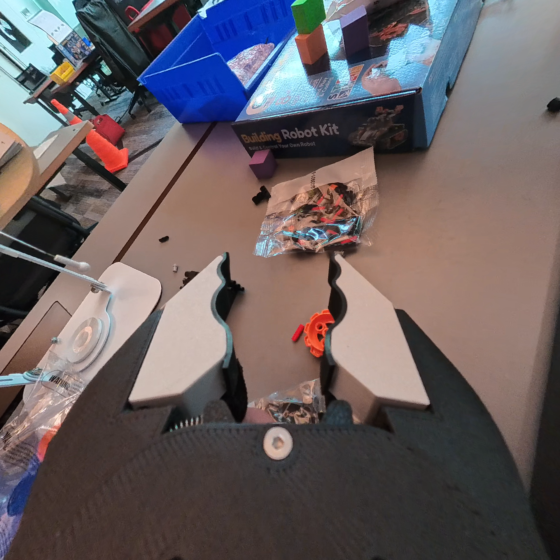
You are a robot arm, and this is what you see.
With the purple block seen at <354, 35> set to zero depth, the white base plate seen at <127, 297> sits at 3.5 in.
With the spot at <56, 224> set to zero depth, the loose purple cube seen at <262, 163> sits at -31.0 in.
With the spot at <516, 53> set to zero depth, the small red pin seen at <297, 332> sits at -1.5 in.
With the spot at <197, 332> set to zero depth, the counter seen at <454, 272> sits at 3.8 in.
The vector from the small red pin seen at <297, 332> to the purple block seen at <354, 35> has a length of 12.2 in.
